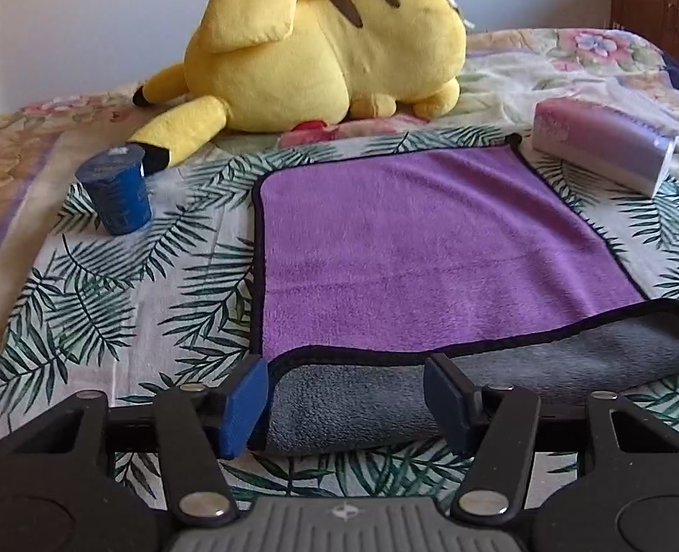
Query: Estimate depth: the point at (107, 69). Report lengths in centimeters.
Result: 142.5cm
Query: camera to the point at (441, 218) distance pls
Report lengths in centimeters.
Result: 38.5cm
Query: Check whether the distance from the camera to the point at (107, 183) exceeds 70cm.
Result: no
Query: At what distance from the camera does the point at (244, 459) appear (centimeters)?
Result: 23.9cm
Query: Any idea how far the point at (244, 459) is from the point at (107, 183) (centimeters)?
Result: 26.5cm
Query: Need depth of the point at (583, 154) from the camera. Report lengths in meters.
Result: 0.442m
